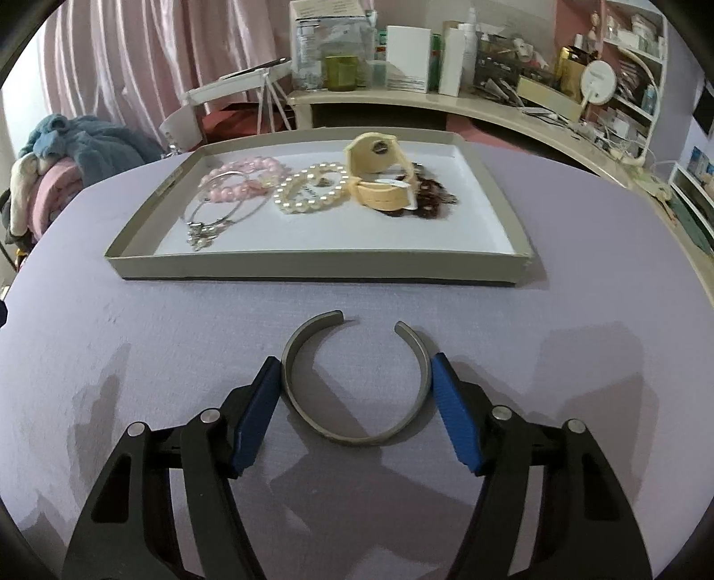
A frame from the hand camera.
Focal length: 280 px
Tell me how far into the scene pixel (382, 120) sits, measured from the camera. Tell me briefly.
The depth of pixel (382, 120) is 60.1 cm.
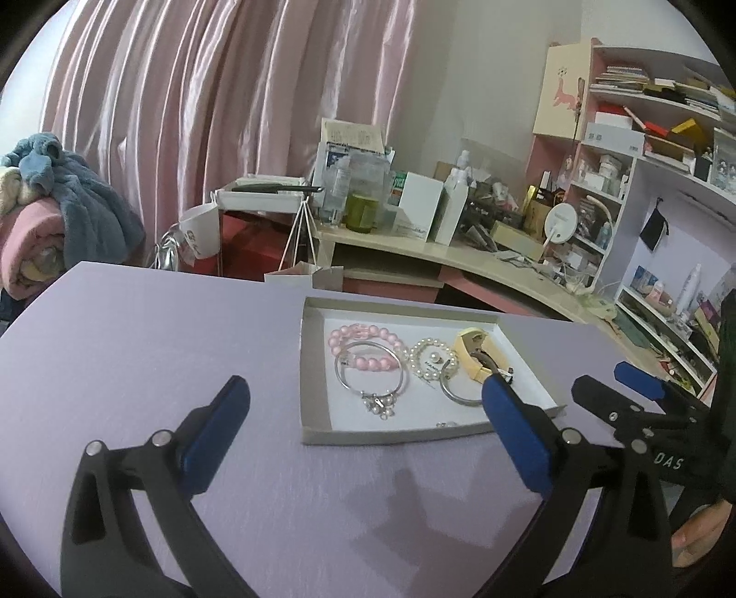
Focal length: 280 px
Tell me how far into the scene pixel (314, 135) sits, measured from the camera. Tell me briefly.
The depth of pixel (314, 135) is 86.9 cm.
